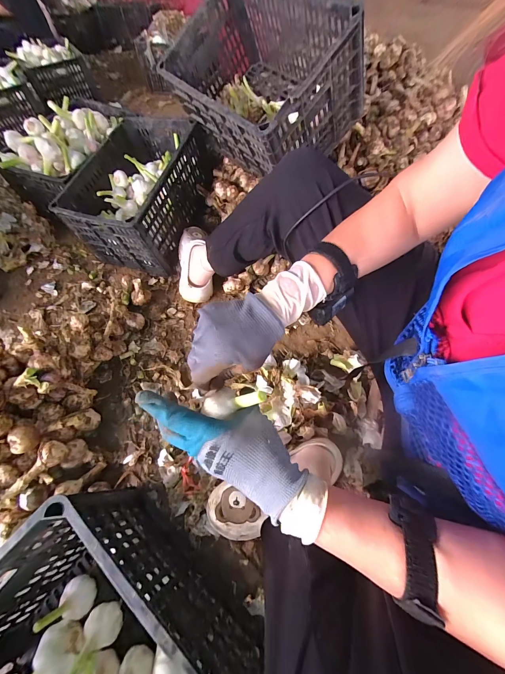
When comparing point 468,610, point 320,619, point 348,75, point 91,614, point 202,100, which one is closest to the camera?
point 468,610

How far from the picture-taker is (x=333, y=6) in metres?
0.55

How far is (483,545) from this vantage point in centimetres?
20.9

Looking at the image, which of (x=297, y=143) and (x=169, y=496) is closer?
(x=169, y=496)

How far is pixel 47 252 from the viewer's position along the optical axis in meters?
0.99

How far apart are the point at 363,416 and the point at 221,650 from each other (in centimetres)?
45.4

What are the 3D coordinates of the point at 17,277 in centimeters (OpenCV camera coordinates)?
(-81.4, -20.7, 91.7)

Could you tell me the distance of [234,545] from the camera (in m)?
0.49

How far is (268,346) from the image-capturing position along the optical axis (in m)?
0.30

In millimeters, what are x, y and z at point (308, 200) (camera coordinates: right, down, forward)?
(83, -203, 394)

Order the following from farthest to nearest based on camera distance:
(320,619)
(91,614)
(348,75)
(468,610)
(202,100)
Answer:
(202,100), (348,75), (91,614), (320,619), (468,610)

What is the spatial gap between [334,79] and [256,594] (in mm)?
1028

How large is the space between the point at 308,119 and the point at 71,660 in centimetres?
108.8

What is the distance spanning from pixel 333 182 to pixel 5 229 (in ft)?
3.89

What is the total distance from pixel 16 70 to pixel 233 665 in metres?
2.54

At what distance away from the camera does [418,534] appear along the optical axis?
0.21m

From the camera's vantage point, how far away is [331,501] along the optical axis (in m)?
0.24

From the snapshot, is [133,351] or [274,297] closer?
[274,297]

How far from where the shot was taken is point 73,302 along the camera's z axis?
0.84m

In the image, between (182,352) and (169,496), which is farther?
(182,352)

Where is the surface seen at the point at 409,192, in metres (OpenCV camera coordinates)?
(0.170, -0.156, 0.287)

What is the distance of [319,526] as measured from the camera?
224 mm

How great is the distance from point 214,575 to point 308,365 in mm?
454
